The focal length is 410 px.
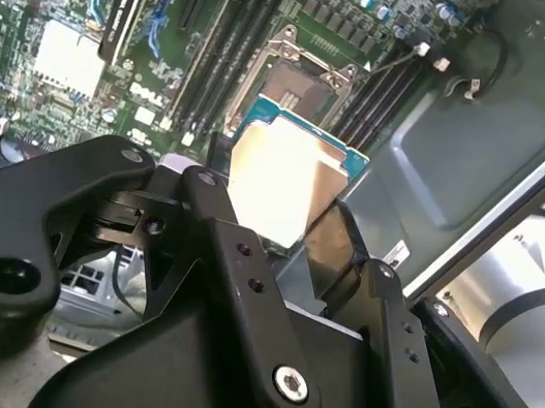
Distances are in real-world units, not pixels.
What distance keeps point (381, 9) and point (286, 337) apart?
0.27m

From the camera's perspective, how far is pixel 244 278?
0.08 metres

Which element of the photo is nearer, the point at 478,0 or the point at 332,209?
the point at 332,209

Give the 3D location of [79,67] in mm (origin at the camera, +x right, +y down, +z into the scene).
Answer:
(-144, -101, 298)

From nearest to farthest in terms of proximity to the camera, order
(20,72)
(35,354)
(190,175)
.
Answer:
(35,354)
(190,175)
(20,72)

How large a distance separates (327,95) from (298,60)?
0.04 metres

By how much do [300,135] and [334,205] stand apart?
30 millimetres

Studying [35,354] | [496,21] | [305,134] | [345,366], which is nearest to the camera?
[35,354]

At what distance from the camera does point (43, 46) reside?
28.9cm

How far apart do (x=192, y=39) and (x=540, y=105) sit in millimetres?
227

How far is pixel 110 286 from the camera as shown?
356 millimetres

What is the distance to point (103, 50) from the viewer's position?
235 millimetres

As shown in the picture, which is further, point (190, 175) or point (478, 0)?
point (478, 0)

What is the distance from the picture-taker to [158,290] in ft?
0.33

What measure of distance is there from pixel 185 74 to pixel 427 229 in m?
0.21

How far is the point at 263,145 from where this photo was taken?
0.13 meters

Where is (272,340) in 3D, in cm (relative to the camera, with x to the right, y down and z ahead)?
(0.0, 2.3, 6.9)

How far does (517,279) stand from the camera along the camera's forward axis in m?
0.38

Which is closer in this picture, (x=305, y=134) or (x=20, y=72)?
(x=305, y=134)

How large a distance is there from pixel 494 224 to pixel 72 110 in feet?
1.02

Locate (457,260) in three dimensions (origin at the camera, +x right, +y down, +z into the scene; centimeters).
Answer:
(10.3, 3.2, 23.0)

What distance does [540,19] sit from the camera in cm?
23.4

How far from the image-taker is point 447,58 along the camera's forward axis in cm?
30.8
